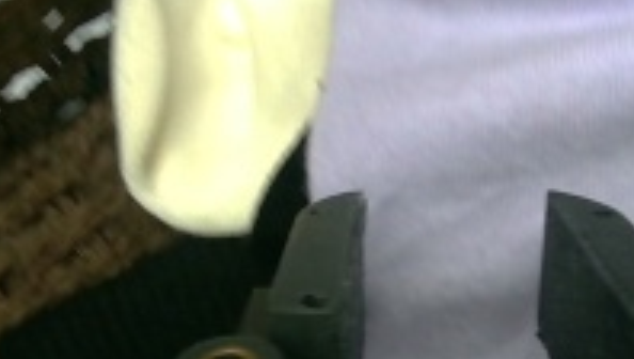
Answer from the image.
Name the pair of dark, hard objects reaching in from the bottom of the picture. The gripper's jaws
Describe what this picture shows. A gripper's two dark jaws are over a pale lilac fabric item, next to a pale yellow fabric item and some black material, with a brown textured surface at the left.
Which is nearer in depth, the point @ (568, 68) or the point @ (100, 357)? the point @ (568, 68)
